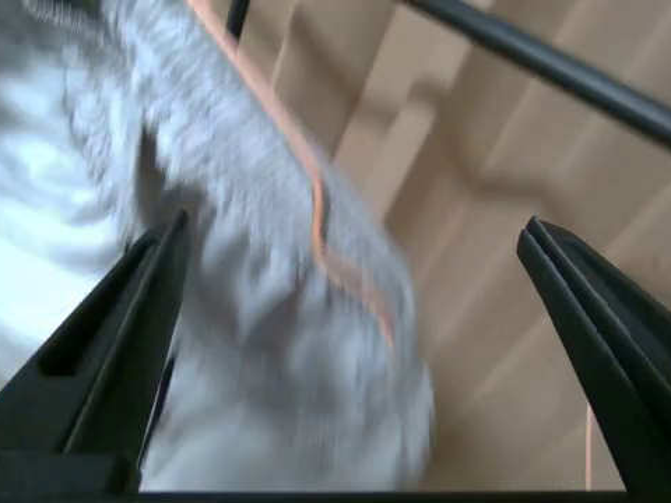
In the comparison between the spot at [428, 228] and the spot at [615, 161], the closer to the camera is the spot at [615, 161].
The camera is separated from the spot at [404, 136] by 23 inches.
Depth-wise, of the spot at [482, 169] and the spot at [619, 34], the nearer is the spot at [619, 34].
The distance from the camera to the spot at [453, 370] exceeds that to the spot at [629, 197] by 8 inches.
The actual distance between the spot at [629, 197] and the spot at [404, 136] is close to 10 inches.
